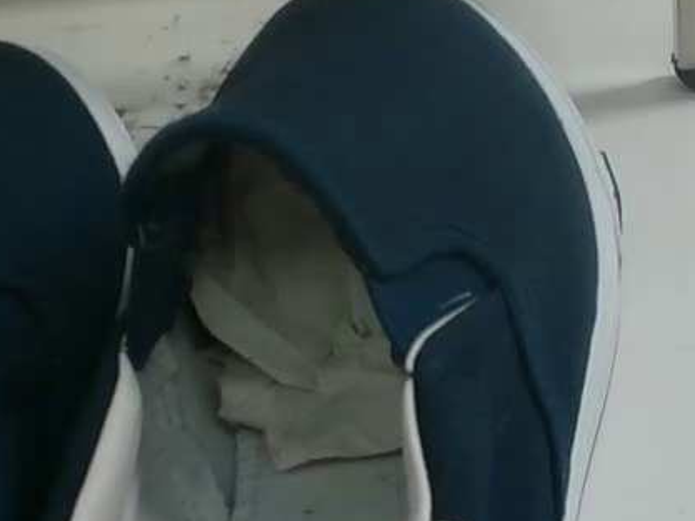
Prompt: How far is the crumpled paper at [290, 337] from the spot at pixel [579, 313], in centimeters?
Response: 5.5 cm

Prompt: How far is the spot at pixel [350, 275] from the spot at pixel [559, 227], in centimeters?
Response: 5.5 cm

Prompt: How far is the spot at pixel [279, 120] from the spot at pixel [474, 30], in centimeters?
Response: 8.5 cm

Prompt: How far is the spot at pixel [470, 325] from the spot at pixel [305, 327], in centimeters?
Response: 4.0 cm

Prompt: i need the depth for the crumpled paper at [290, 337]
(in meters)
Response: 0.280 m

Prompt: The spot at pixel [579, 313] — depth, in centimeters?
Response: 28.4 cm

